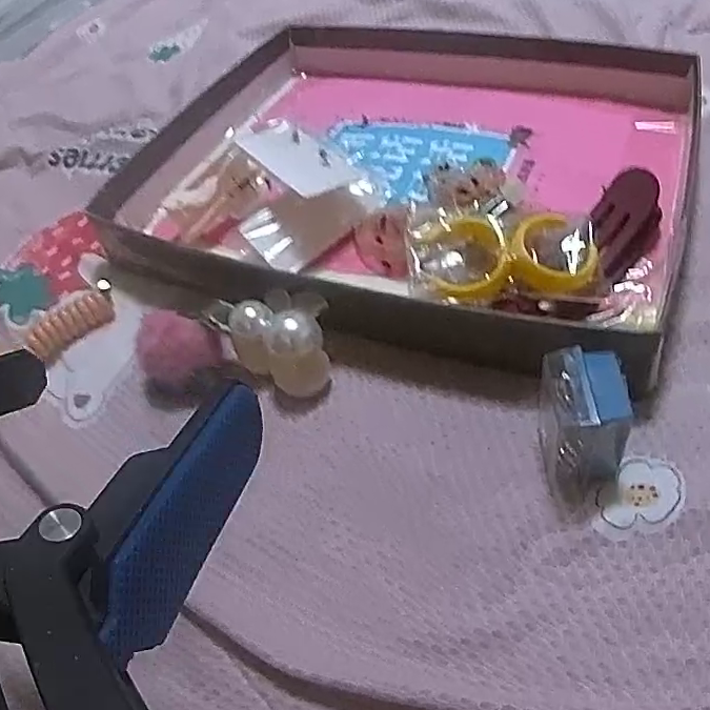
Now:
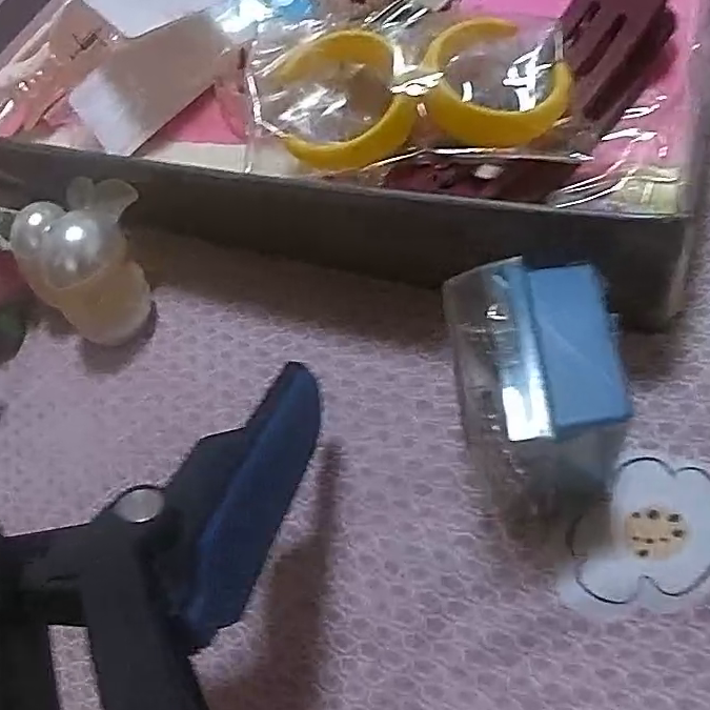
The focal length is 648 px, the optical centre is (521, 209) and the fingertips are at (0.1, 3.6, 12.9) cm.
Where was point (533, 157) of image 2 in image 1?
[574, 299]
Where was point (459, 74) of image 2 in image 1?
[530, 246]
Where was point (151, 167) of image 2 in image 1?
[331, 286]
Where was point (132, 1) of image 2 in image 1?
[293, 166]
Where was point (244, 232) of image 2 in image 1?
[386, 331]
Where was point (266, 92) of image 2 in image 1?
[417, 249]
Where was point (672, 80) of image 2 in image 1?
[657, 253]
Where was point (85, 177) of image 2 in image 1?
[280, 288]
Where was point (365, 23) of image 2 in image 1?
[473, 212]
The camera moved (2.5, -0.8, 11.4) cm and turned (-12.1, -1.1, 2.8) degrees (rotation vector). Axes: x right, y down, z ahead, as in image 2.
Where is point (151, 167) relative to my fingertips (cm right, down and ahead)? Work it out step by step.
In image 1: (331, 286)
Lens distortion: too large to triangulate
Depth ≈ 13.5 cm
Right of the camera ≈ -8.7 cm
Down from the camera ≈ -1.0 cm
From the fingertips = (right, down, depth) - fingertips = (-8.7, -1.0, 13.5) - (0.1, 3.6, 12.9) = (-8.8, -4.6, 0.6) cm
Between the fingers? no
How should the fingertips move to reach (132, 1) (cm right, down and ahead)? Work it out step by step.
In image 1: (293, 166)
Lens distortion: too large to triangulate
Depth ≈ 18.4 cm
Right of the camera ≈ -13.3 cm
Down from the camera ≈ -7.1 cm
From the fingertips = (right, down, depth) - fingertips = (-13.3, -7.1, 18.4) - (0.1, 3.6, 12.9) = (-13.4, -10.7, 5.5) cm
Between the fingers? no
